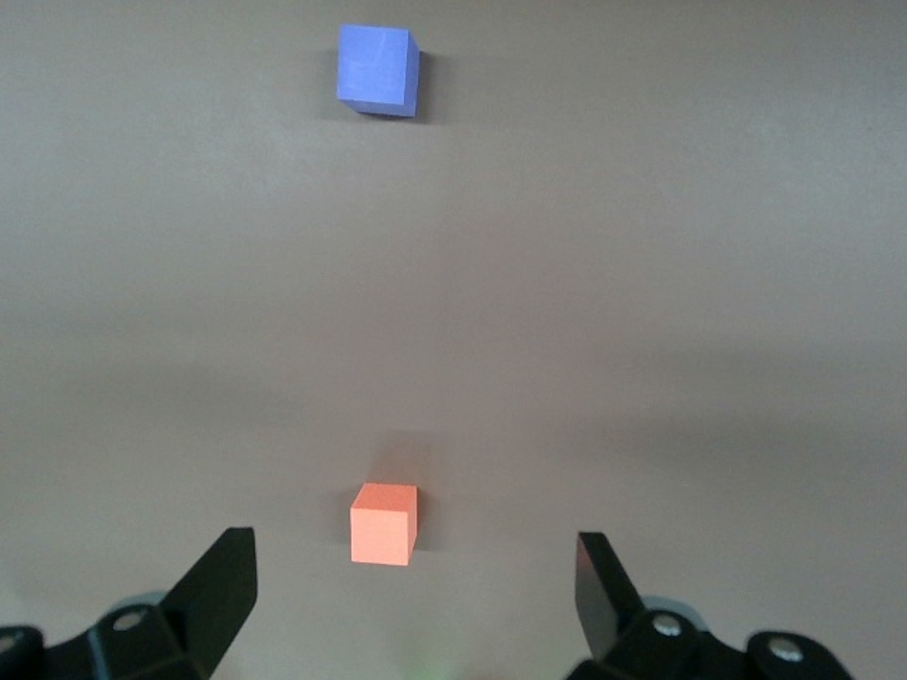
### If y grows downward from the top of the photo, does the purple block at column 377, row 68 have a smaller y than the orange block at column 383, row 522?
Yes.

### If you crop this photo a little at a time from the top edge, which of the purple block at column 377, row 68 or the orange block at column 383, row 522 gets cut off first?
The purple block.

